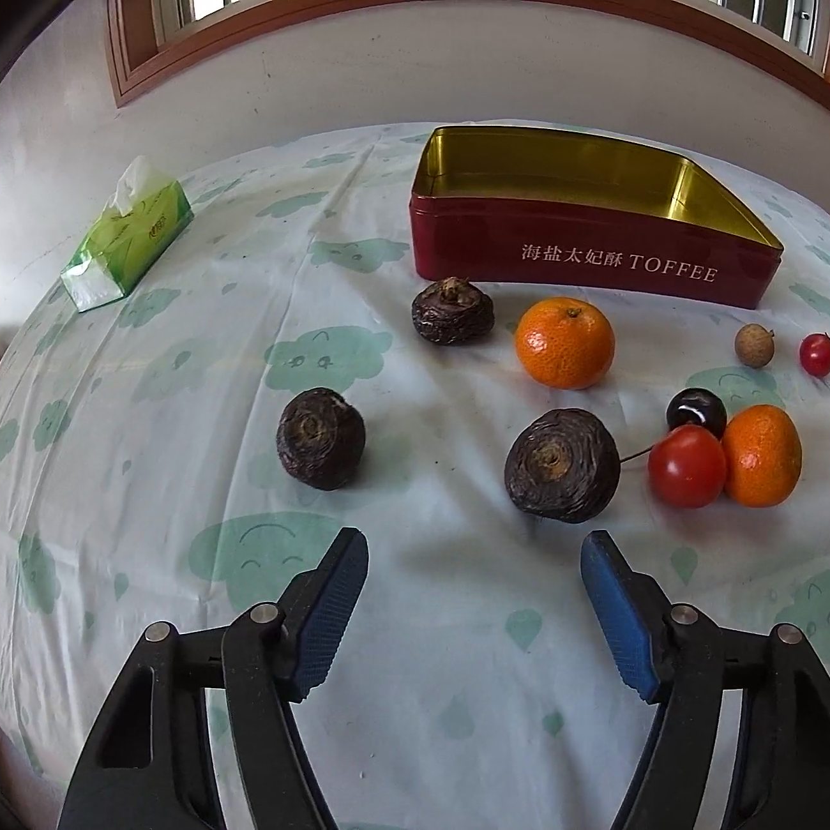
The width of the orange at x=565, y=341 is 4.2 cm.
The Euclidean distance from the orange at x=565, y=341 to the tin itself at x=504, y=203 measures 8.1 cm.
